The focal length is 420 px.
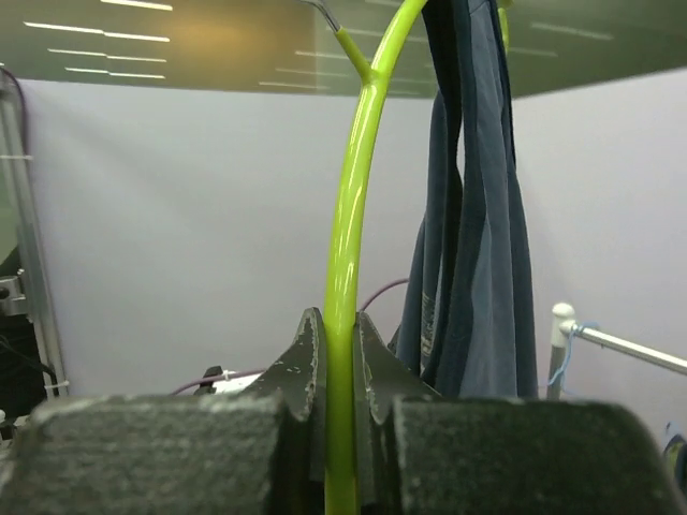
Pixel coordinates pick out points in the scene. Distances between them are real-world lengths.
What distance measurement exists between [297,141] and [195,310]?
0.429 m

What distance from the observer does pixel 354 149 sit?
0.142 metres

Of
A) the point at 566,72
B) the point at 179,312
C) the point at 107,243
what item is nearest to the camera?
the point at 107,243

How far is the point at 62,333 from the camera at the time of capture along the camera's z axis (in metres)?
0.813

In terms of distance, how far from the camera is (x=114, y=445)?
32mm

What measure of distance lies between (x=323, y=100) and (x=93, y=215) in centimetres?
52.5

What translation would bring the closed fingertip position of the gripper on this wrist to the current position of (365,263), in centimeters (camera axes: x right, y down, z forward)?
(4.5, -1.6, 88.9)

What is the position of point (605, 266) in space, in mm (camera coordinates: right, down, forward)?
(526, 9, 849)

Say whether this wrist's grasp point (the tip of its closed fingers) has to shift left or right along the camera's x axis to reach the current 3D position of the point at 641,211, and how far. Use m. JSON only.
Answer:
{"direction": "right", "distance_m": 0.549}

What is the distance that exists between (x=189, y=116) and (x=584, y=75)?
4.023 ft

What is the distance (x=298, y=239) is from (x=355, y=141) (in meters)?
0.826

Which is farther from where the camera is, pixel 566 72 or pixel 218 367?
pixel 566 72

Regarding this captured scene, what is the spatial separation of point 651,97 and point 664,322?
407mm

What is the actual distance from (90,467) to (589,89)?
3.372 ft

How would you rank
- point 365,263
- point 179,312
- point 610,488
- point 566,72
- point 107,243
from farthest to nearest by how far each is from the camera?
point 566,72 > point 365,263 > point 179,312 > point 107,243 > point 610,488

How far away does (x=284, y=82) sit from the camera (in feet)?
3.308

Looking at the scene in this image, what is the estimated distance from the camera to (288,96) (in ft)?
2.939

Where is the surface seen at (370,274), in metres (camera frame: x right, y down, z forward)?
(0.058, 0.030, 1.050)

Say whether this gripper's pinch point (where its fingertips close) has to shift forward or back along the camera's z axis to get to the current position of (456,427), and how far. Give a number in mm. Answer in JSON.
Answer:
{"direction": "back", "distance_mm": 117}

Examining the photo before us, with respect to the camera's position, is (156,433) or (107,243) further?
(107,243)

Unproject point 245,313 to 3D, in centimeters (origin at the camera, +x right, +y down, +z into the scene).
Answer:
(-23.0, 11.6, 94.4)

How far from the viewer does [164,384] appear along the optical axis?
35.68 inches

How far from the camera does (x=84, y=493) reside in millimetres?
30

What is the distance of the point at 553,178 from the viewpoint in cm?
94.9

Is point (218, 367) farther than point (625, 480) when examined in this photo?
Yes

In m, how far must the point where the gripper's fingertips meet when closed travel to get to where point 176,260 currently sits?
0.802

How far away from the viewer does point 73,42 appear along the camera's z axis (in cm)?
84.9
